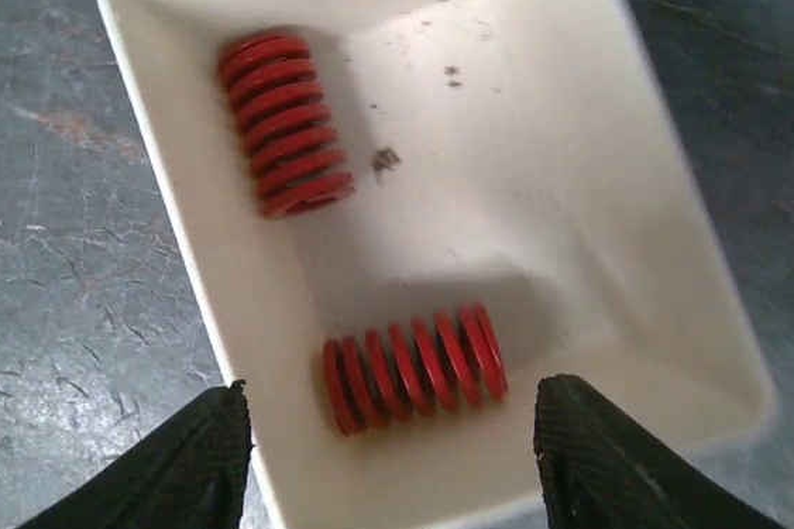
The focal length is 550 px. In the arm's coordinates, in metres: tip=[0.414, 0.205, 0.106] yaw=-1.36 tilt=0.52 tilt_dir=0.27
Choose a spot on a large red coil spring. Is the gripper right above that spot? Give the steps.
Large red coil spring: pixel (268, 74)
Going straight down, the gripper lands at: (388, 342)
Gap right in the image ≈ -0.035 m
Gap up in the image ≈ 0.080 m
Image right, in the arm's axes = (cos(yaw), sin(yaw)) = (cos(-1.36), sin(-1.36)) = (0.209, -0.978)
Image up, in the arm's axes = (-sin(yaw), cos(yaw)) = (0.978, 0.209)
Move = gap right × image right + gap up × image up = -0.035 × (0.209, -0.978) + 0.080 × (0.978, 0.209) = (0.071, 0.051) m
New position = tip + move = (0.414, 0.205) + (0.071, 0.051) = (0.485, 0.256) m
Length of the move = √(0.071² + 0.051²) = 0.087 m
Lined up (within 0.02 m)? 0.087 ≥ 0.02, so no
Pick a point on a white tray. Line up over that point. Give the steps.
White tray: pixel (540, 198)
Going straight down, the gripper lands at: (388, 342)
Gap right in the image ≈ 0.050 m
Gap up in the image ≈ 0.044 m
Image right, in the arm's axes = (cos(yaw), sin(yaw)) = (cos(-1.36), sin(-1.36)) = (0.209, -0.978)
Image up, in the arm's axes = (-sin(yaw), cos(yaw)) = (0.978, 0.209)
Move = gap right × image right + gap up × image up = 0.050 × (0.209, -0.978) + 0.044 × (0.978, 0.209) = (0.053, -0.040) m
New position = tip + move = (0.414, 0.205) + (0.053, -0.040) = (0.467, 0.165) m
Length of the move = √(0.053² + (-0.040)²) = 0.066 m
Lined up before the move (within 0.02 m)? 0.066 ≥ 0.02, so no
